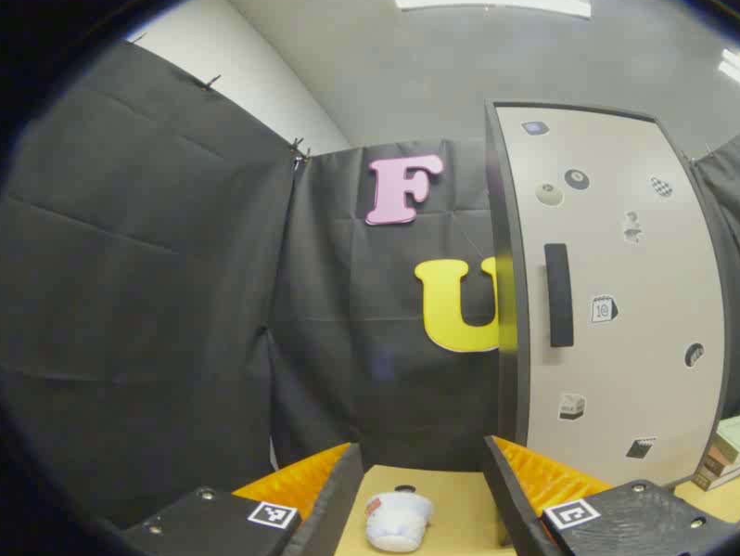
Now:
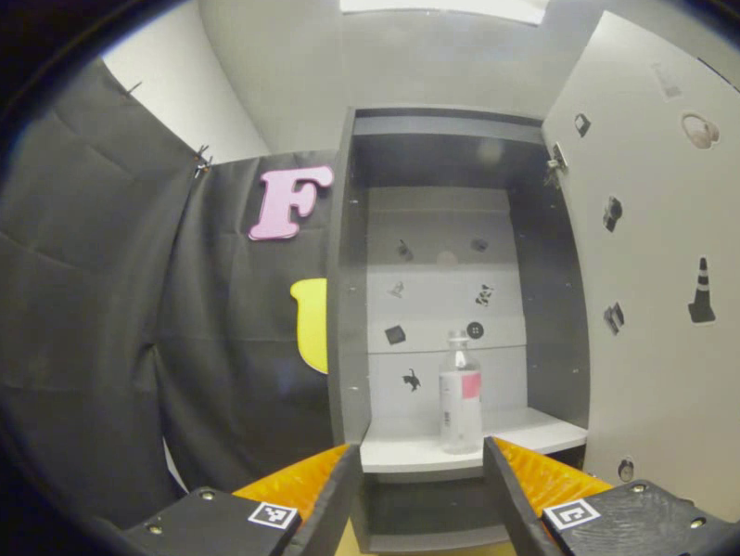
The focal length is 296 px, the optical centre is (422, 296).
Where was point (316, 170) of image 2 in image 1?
[425, 158]
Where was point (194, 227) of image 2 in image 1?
[304, 215]
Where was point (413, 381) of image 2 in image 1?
hidden
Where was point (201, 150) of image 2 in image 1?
[296, 143]
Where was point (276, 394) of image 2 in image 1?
[400, 373]
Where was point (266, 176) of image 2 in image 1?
[375, 165]
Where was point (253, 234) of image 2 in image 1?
[370, 219]
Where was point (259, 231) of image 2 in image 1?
[375, 216]
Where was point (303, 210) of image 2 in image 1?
[418, 196]
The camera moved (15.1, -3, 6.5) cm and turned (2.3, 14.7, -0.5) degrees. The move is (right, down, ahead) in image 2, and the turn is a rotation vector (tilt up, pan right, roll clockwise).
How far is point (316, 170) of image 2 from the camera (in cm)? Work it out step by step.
Same point in image 1: (425, 158)
Lens distortion: too large to triangulate
Depth by eye ≈ 100.9 cm
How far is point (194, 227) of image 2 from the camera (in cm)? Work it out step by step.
Same point in image 1: (304, 215)
Lens distortion: too large to triangulate
Depth by eye ≈ 86.0 cm
